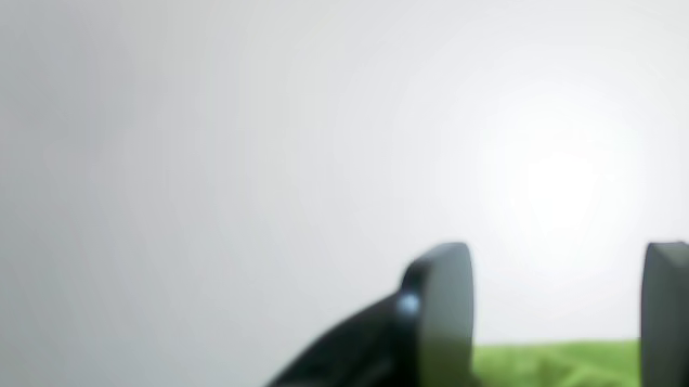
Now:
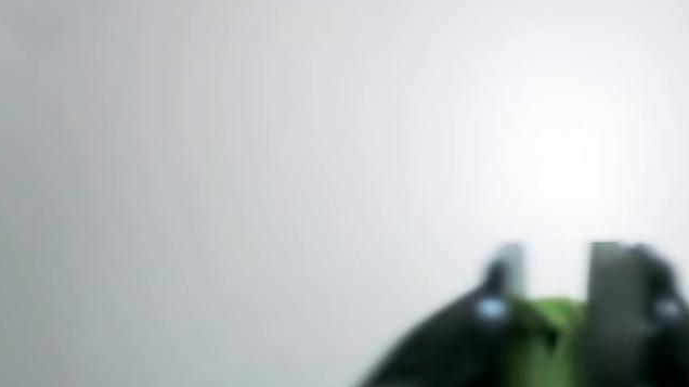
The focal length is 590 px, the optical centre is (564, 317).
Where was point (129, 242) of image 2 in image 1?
[165, 313]
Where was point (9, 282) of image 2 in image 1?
[62, 356]
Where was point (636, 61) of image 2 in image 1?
[595, 124]
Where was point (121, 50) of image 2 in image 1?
[150, 147]
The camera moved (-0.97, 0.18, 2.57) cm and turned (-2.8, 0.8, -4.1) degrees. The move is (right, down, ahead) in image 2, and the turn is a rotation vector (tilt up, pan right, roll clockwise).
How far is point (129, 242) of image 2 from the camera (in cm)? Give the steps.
Match in image 1: (165, 313)
Lens distortion: small
With the camera's turn undone = (165, 313) rotated by (2.8, -0.8, 4.1) degrees = (154, 255)
Parallax in x = 154 − 129 = 25 px
Pixels from centre = 154 − 564 = -410 px
Depth = (focal length × move right − pixels from centre × move ahead) / parallax = (590 × (-0.97) − (-410) × 2.57) / 25 = (-572.3 − (-1053.7)) / 25 = 481.4 / 25 = 19.3 cm
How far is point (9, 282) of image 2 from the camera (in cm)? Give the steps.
Match in image 1: (62, 356)
Lens distortion: too large to triangulate
Depth by eye ≈ 18.8 cm
